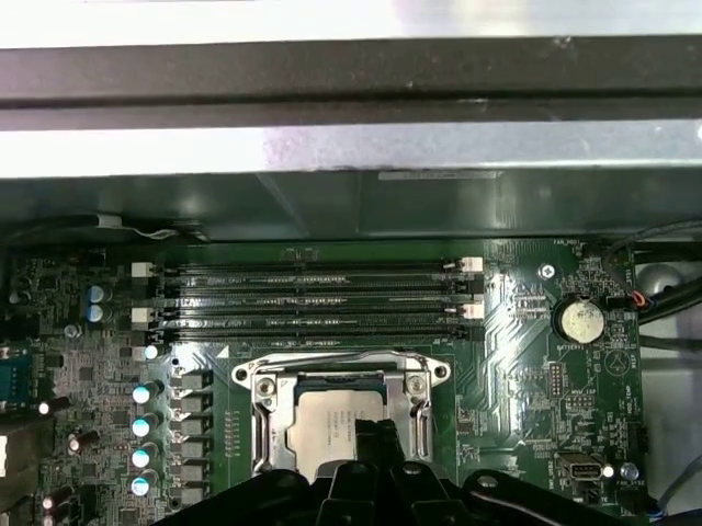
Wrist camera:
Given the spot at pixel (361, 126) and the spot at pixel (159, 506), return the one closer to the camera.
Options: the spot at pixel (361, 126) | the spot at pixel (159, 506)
the spot at pixel (361, 126)
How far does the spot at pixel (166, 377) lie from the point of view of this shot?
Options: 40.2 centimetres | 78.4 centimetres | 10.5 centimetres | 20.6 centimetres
20.6 centimetres
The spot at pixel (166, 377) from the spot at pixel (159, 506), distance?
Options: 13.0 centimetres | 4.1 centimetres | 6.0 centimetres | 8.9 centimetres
6.0 centimetres
